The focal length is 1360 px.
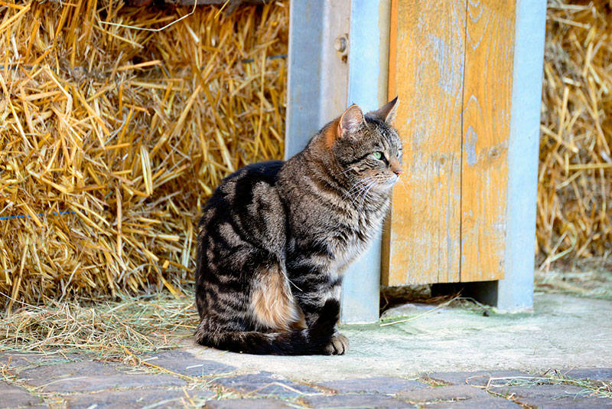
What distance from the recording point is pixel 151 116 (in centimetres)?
833

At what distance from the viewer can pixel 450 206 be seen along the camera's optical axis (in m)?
7.43

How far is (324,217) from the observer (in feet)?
20.1

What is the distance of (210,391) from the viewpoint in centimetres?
458

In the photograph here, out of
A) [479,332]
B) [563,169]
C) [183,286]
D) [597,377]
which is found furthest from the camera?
[563,169]

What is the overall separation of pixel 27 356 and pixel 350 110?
5.79 feet

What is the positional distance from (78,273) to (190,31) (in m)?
1.76

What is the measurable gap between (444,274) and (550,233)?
2.85 metres

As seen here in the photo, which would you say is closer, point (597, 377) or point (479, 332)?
point (597, 377)

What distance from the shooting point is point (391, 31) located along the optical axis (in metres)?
7.01

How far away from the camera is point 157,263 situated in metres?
8.24

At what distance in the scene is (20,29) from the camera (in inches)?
281

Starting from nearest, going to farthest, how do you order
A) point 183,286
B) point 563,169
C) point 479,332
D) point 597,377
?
point 597,377
point 479,332
point 183,286
point 563,169

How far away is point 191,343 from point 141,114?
2375 mm

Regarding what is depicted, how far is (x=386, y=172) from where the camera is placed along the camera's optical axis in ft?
20.6

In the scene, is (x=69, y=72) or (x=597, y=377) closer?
(x=597, y=377)

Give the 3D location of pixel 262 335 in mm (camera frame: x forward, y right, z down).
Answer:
(5934, -192, 570)

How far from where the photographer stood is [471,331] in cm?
692

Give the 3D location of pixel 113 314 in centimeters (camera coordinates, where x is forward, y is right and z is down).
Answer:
(688, -98, 56)

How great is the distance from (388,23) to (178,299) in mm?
2070

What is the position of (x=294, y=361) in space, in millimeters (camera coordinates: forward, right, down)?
(5574, -46, 646)

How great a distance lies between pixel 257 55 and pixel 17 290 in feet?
8.23

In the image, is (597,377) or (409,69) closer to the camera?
(597,377)
